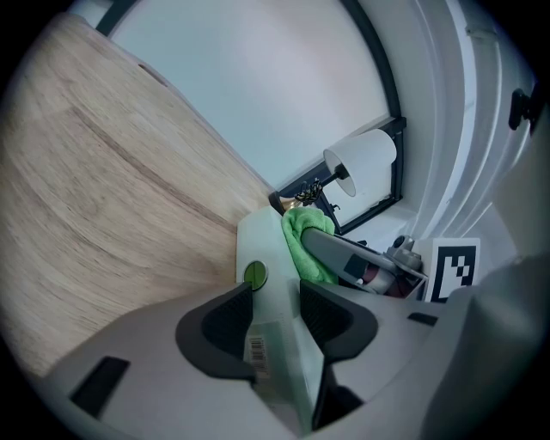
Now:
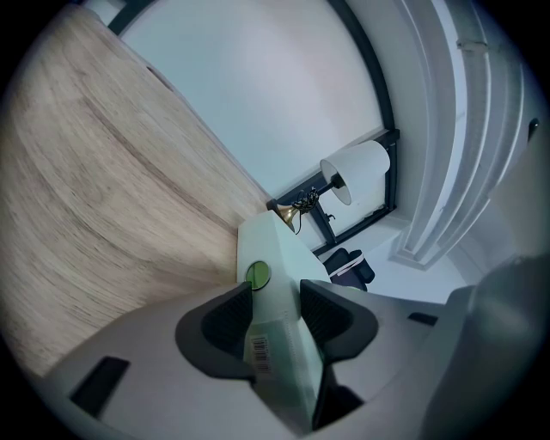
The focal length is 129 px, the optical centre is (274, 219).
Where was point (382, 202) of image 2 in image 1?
[388, 192]
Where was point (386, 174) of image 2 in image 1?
[392, 164]
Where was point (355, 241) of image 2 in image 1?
[360, 231]
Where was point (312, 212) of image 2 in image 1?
[316, 203]
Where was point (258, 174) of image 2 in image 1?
[260, 165]
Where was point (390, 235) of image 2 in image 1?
[396, 226]
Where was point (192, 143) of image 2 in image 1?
[188, 139]
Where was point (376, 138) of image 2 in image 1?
[382, 126]
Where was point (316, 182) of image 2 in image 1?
[320, 172]
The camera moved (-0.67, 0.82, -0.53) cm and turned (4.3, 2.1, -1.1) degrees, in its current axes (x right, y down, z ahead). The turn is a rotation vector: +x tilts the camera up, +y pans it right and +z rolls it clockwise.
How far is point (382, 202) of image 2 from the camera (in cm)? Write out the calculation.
Same point in image 1: (388, 192)
Lens distortion: too large to triangulate
Estimated depth ≈ 118.5 cm
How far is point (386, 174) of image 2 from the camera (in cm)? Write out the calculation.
Same point in image 1: (392, 164)
Lens distortion: too large to triangulate
Estimated depth ≈ 91.5 cm
